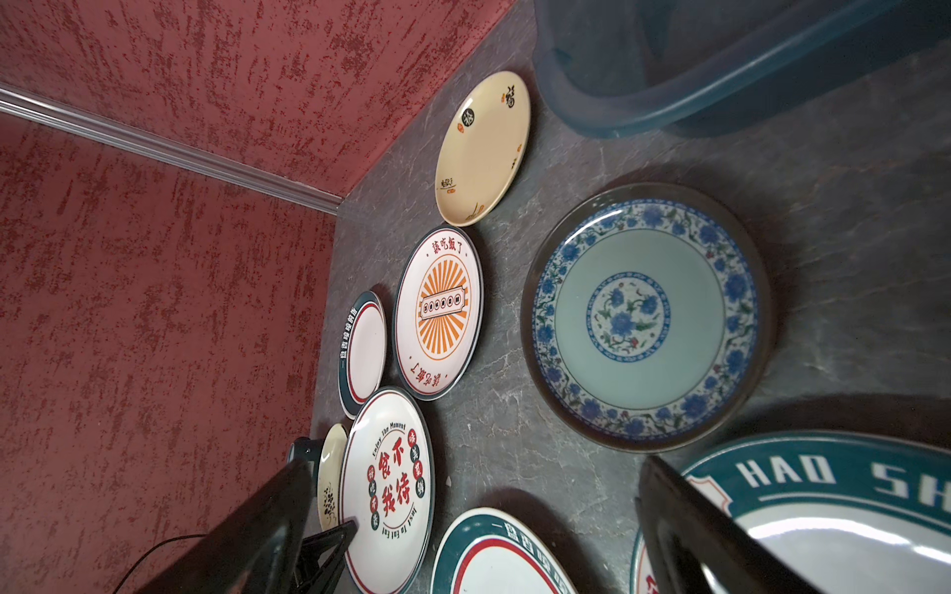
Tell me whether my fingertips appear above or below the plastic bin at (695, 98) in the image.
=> Below
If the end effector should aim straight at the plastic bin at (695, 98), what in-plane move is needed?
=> Right 85 millimetres, then up 91 millimetres
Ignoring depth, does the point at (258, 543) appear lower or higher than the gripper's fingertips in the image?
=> Lower
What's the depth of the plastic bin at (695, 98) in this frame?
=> About 122 millimetres
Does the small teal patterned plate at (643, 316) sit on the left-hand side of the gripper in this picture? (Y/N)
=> N
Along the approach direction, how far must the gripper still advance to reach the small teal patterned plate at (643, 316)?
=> About 113 millimetres
